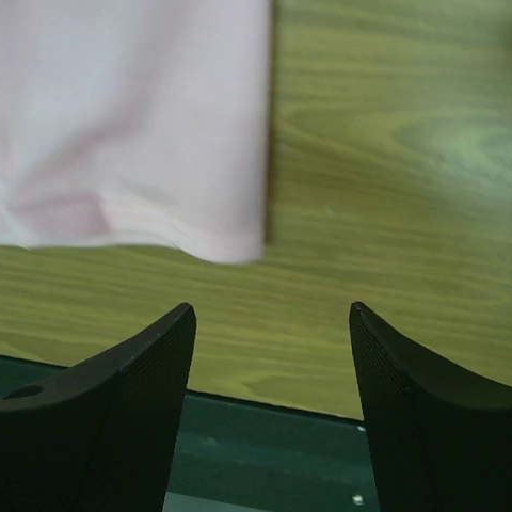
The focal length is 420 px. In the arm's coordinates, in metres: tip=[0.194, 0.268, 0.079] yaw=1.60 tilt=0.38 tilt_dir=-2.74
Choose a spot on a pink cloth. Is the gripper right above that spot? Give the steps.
Pink cloth: at (105, 122)
Where the gripper would land: (292, 232)
Error right in the image ≈ -0.085 m
Error up in the image ≈ 0.051 m
Image right, in the arm's axes = (cos(yaw), sin(yaw)) = (cos(1.60), sin(1.60)) = (-0.029, 1.000)
Image up, in the arm's axes = (-sin(yaw), cos(yaw)) = (-1.000, -0.029)
Move = error right × image right + error up × image up = -0.085 × (-0.029, 1.000) + 0.051 × (-1.000, -0.029) = (-0.049, -0.086) m
New position = tip + move = (0.194, 0.268) + (-0.049, -0.086) = (0.145, 0.182) m
Length of the move = √((-0.049)² + (-0.086)²) = 0.099 m
Lined up (within 0.02 m)? 0.099 ≥ 0.02, so no
